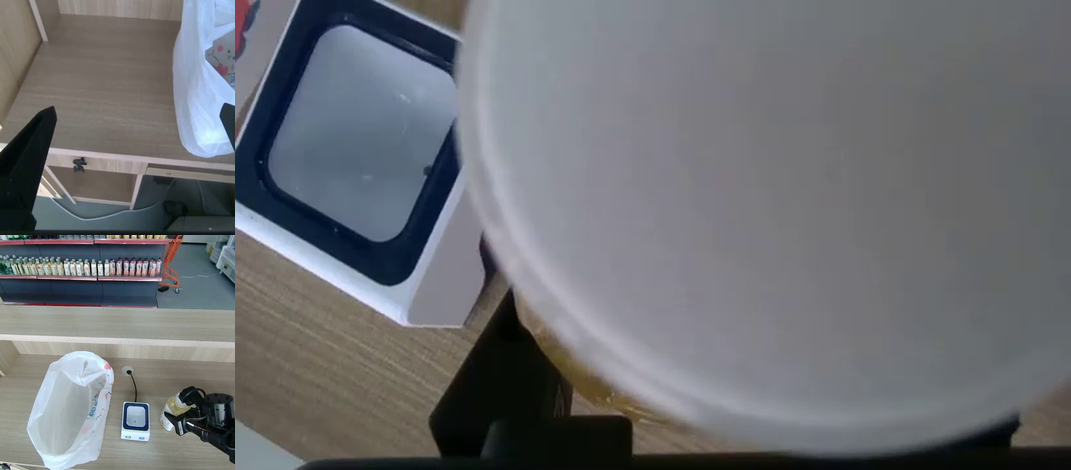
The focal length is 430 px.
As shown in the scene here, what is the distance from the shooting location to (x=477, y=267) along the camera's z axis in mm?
169

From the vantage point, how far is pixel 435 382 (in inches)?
6.70

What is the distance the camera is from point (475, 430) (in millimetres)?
68

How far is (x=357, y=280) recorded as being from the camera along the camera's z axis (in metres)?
0.14
